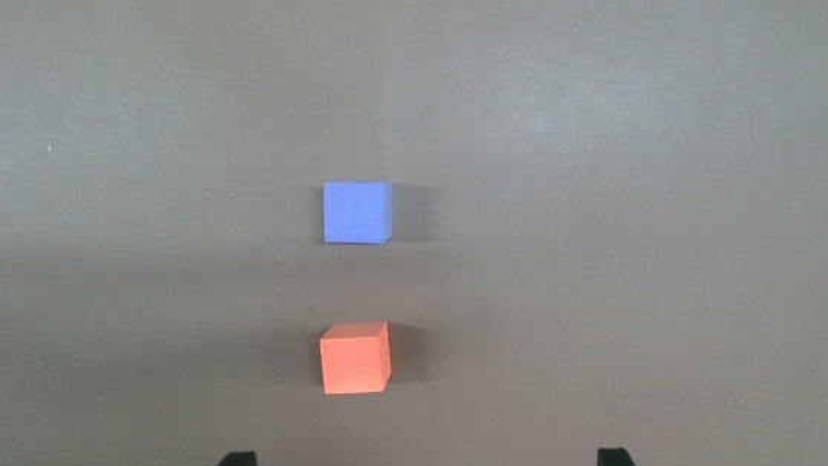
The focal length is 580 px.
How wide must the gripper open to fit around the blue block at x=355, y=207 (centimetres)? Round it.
about 7 centimetres
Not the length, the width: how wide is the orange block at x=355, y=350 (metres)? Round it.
about 0.07 metres
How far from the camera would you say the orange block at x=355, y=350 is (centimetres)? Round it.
about 60 centimetres
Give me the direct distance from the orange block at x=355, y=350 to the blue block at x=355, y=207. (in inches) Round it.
about 6 inches
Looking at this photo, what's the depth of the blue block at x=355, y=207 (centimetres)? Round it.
about 57 centimetres
